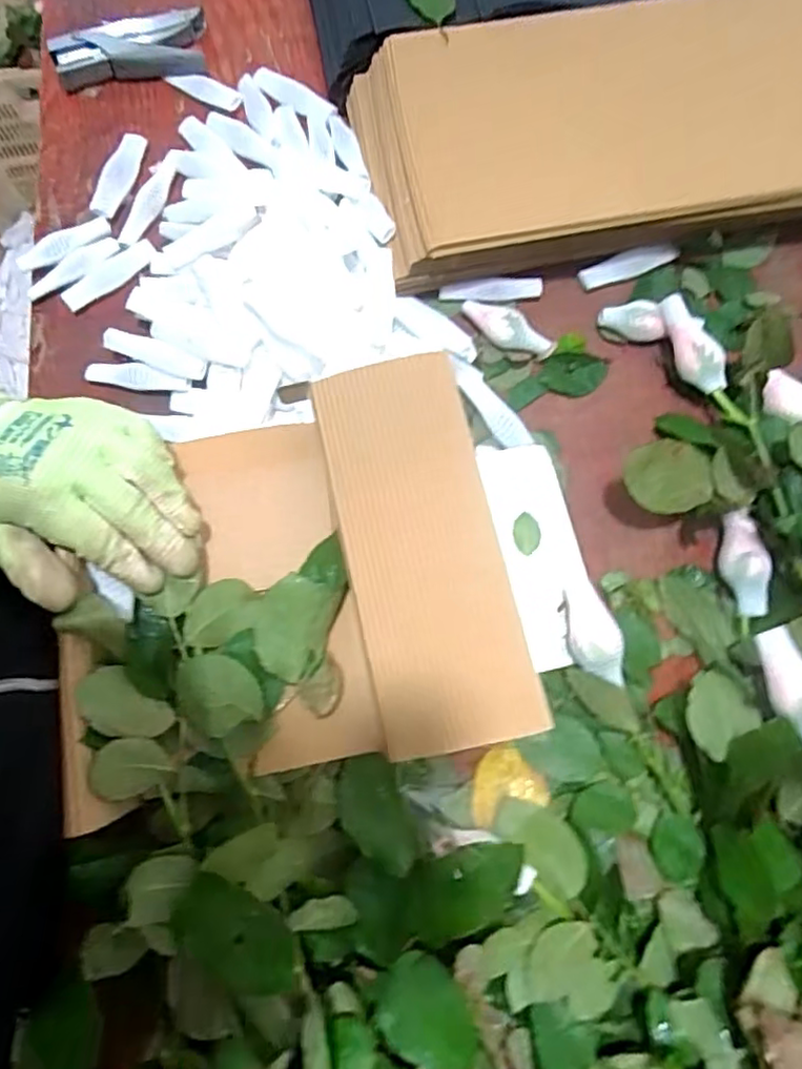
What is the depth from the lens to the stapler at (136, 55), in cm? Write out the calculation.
Opposite edges: (47, 52), (205, 31)
Physical span across the view ≈ 15.3 cm
Span in pixels = √((205 − 47)² + (52 − 31)²) = 159 px
Focal length ≈ 660 px
Depth = focal length × physical span / span in pixels = 660 × 15.3 / 159 = 63.5 cm
